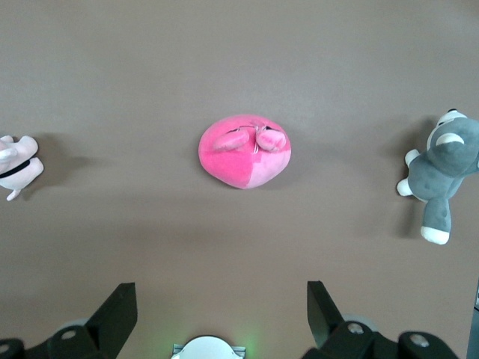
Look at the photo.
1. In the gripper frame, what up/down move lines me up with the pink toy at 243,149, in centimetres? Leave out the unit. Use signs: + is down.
-7.3
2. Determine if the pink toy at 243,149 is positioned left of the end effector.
nope
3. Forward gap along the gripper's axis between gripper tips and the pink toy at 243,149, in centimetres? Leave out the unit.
37.4
